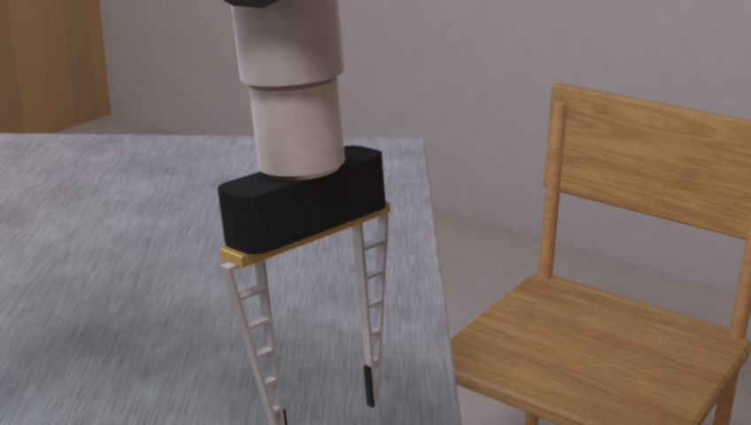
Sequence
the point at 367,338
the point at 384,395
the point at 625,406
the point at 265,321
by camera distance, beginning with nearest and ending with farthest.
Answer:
the point at 265,321, the point at 367,338, the point at 384,395, the point at 625,406

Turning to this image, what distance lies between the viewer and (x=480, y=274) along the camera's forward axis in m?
2.981

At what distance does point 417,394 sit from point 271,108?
351mm

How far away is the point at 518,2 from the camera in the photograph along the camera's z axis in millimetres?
2998

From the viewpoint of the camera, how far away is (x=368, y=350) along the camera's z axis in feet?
1.786

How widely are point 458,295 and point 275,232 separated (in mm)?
2425

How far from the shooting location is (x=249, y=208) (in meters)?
0.458

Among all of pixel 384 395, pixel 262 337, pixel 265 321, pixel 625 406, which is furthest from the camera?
pixel 625 406

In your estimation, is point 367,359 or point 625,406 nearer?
point 367,359

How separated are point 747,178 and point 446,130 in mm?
1684

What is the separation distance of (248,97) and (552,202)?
209.5cm

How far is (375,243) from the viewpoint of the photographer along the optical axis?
531 millimetres

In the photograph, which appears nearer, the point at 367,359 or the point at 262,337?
the point at 367,359

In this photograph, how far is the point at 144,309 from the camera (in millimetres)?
860

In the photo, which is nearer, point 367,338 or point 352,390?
point 367,338

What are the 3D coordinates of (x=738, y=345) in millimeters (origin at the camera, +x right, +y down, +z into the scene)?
(635, 233, 1752)

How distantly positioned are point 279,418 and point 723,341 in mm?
1424

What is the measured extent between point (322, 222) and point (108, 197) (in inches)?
25.62

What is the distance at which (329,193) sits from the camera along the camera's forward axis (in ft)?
1.591

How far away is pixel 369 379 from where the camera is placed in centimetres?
54.8

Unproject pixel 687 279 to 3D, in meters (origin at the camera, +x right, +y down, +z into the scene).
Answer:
(0.926, 0.198, 2.971)

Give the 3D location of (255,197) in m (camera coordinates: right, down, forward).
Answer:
(-0.055, -0.007, 0.456)

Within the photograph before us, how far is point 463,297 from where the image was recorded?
285.5cm
